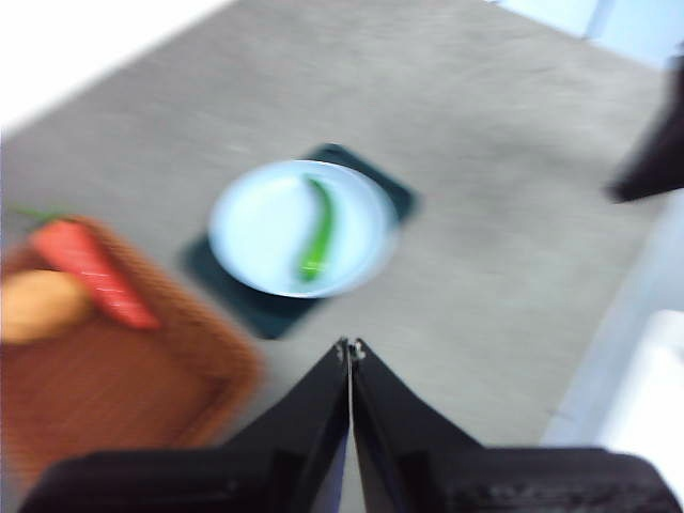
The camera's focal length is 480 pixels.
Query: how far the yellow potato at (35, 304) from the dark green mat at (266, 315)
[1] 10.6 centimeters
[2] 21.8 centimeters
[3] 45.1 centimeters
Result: 2
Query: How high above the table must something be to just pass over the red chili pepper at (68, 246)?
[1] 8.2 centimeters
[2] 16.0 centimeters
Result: 1
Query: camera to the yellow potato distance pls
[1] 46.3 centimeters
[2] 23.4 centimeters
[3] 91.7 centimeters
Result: 1
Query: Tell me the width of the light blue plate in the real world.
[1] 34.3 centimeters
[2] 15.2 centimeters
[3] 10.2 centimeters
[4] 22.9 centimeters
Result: 4
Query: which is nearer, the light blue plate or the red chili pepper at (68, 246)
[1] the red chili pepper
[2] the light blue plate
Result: 1
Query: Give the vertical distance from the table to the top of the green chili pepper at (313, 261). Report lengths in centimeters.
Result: 1.7 centimeters.
